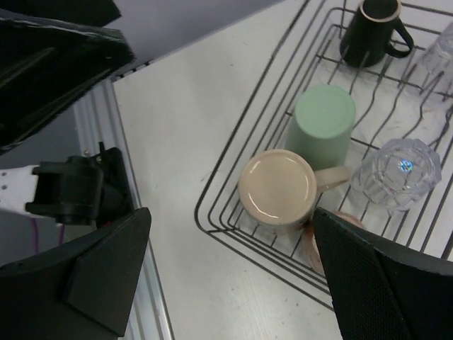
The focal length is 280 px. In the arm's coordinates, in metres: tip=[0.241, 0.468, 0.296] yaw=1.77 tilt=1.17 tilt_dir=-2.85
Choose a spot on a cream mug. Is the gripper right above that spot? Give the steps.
Cream mug: at (277, 188)
Where the gripper would land: (272, 238)
Error right in the image ≈ 0.020 m
Error up in the image ≈ 0.037 m
Image right, in the arm's axes = (cos(yaw), sin(yaw)) = (cos(1.77), sin(1.77)) = (-0.198, 0.980)
Image up, in the arm's axes = (-sin(yaw), cos(yaw)) = (-0.980, -0.198)
Move = error right · image right + error up · image up = 0.020 · (-0.198, 0.980) + 0.037 · (-0.980, -0.198) = (-0.040, 0.012) m
Target = tip + move = (0.241, 0.468) + (-0.040, 0.012) = (0.201, 0.480) m
Length of the move = √((-0.040)² + 0.012²) = 0.042 m
Lined up (within 0.02 m)? 0.042 ≥ 0.02, so no
